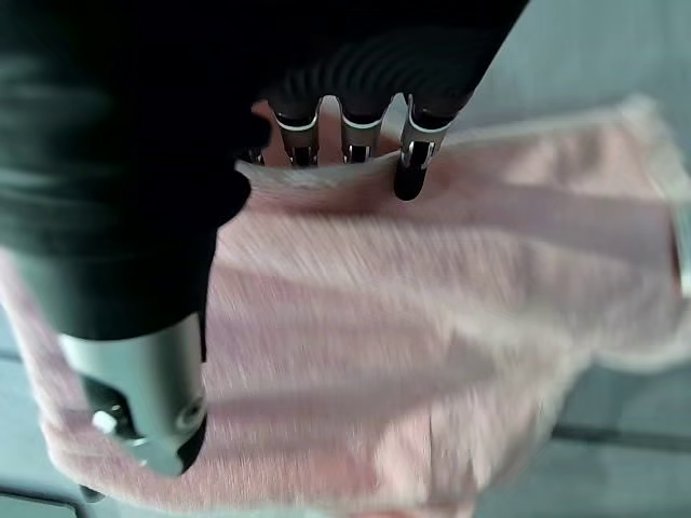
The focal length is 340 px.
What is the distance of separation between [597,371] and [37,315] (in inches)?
16.81

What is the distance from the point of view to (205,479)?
9.02 inches

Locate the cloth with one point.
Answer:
(432, 281)

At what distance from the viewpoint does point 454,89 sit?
0.296 feet

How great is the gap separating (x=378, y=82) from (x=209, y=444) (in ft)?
0.758

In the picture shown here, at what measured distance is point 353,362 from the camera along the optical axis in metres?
0.230

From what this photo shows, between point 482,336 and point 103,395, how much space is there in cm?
22.1

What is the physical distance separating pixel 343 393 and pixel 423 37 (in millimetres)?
212

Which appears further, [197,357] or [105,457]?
[105,457]

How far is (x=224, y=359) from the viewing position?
0.710 feet

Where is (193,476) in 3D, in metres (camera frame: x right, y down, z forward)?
(-0.090, 0.134, 0.227)

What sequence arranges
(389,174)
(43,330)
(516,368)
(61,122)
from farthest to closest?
1. (516,368)
2. (43,330)
3. (389,174)
4. (61,122)

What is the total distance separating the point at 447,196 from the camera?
20.3 centimetres

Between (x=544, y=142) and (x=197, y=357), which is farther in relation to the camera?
(x=544, y=142)

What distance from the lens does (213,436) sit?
22.4cm

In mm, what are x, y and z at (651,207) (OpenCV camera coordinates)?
(209, -44, 219)

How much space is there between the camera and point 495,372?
0.244m

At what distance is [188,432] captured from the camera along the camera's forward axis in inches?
3.51
